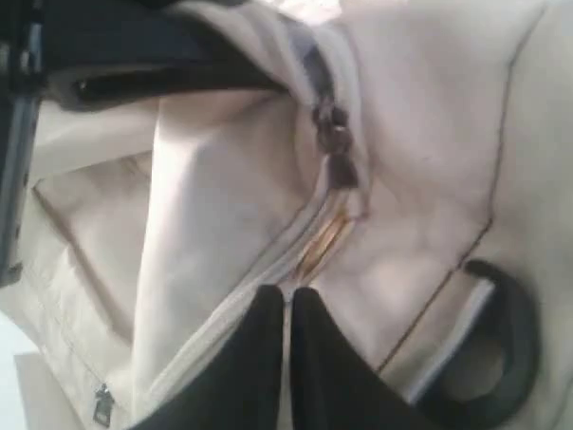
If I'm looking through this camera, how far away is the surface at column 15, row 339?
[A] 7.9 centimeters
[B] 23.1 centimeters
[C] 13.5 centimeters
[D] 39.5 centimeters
D
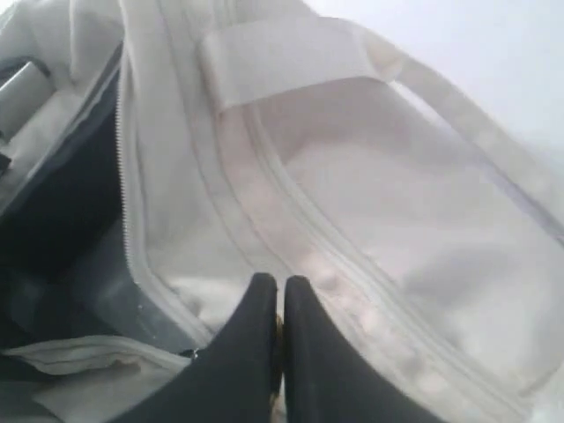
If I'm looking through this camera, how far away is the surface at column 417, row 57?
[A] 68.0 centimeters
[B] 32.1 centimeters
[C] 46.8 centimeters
B
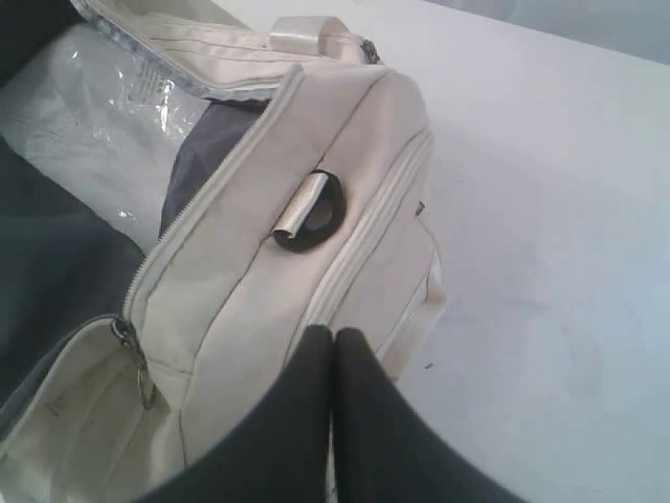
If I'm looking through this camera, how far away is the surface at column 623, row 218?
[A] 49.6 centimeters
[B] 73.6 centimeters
A
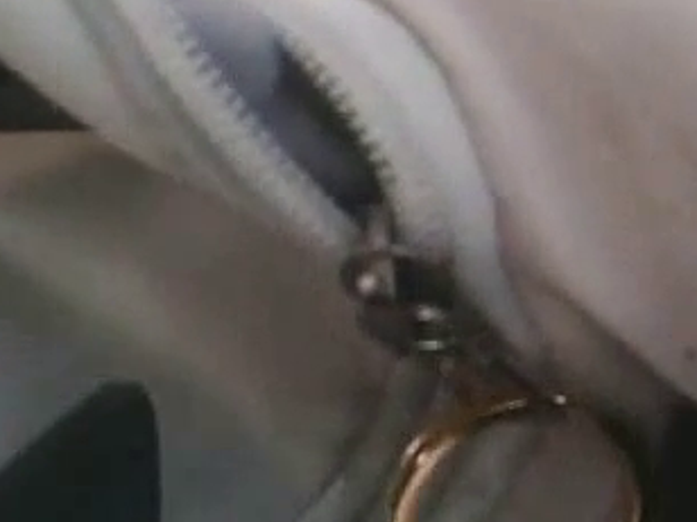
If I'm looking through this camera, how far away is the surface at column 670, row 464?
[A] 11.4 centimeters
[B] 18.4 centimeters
A
